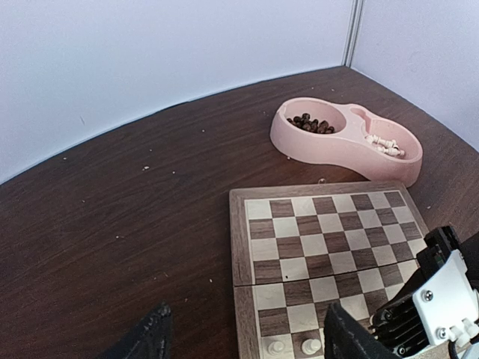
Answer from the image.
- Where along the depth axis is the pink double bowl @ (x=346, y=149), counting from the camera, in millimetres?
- Approx. 406 millimeters.
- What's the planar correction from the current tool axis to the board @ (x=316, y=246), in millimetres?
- 84 millimeters right and 101 millimeters down.
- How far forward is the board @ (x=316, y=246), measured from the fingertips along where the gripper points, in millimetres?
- Approx. 177 millimeters.
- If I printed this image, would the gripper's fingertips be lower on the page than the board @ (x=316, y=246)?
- Yes.
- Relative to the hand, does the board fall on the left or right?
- Right.
